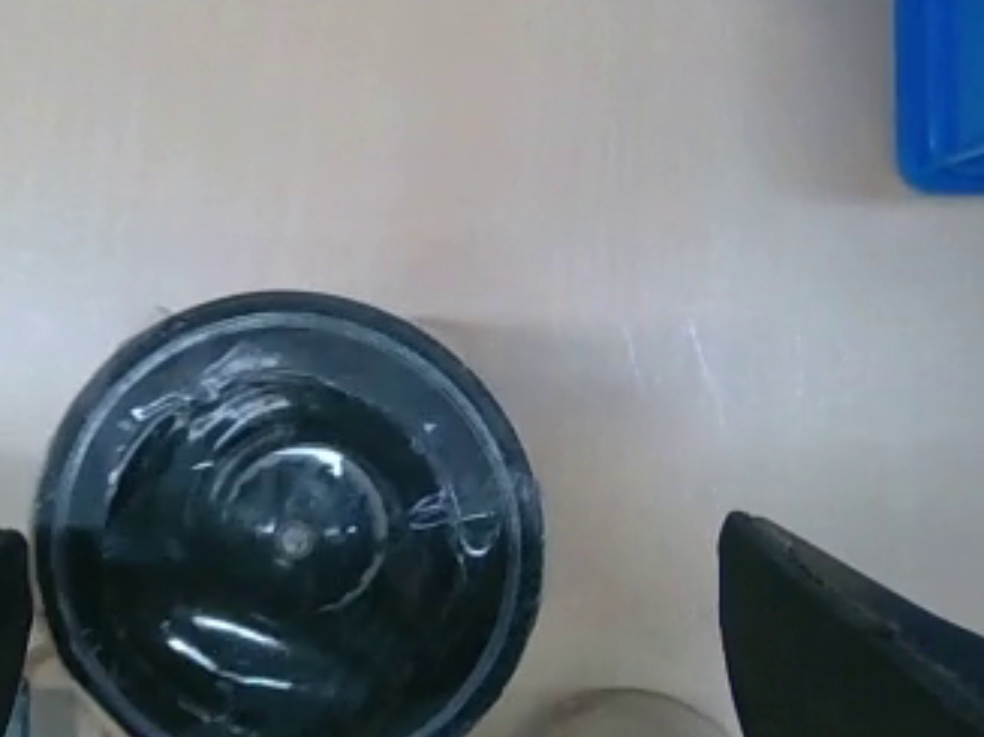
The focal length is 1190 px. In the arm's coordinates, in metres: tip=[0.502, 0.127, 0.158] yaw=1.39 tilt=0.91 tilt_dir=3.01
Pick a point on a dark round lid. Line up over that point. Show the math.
Dark round lid: pixel (290, 506)
Spot straight below the gripper: (370, 550)
Error right in the picture ≈ -0.009 m
Error up in the picture ≈ 0.005 m
Picture right, in the arm's axes = (cos(yaw), sin(yaw)) = (cos(1.39), sin(1.39)) = (0.180, 0.984)
Picture up, in the arm's axes = (-sin(yaw), cos(yaw)) = (-0.984, 0.180)
Move = error right × picture right + error up × picture up = -0.009 × (0.180, 0.984) + 0.005 × (-0.984, 0.180) = (-0.007, -0.008) m
Goal = tip + move = (0.502, 0.127) + (-0.007, -0.008) = (0.495, 0.119) m
Distance to move = √((-0.007)² + (-0.008)²) = 0.011 m
Lined up already (within 0.02 m)? 0.011 < 0.02, so yes
